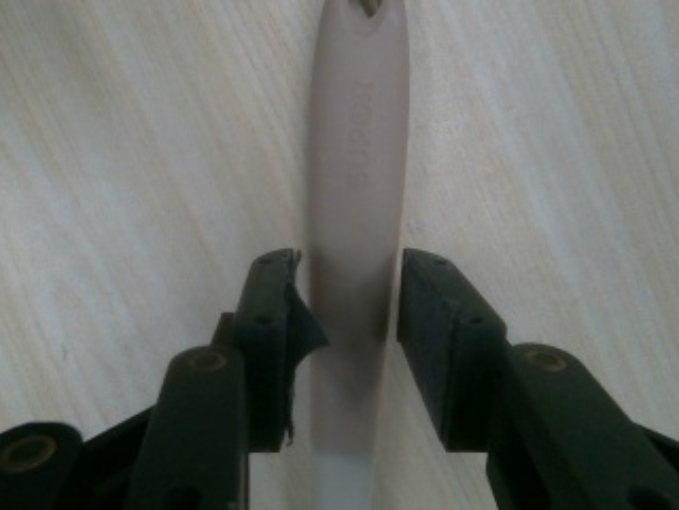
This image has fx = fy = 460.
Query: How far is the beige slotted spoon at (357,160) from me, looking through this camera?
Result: 11.1 cm.
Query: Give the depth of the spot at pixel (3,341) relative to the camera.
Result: 12.6 cm.
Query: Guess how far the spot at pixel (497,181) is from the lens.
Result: 12.5 cm.
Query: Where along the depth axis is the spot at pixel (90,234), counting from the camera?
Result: 12.4 cm.
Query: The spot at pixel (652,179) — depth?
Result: 12.6 cm.
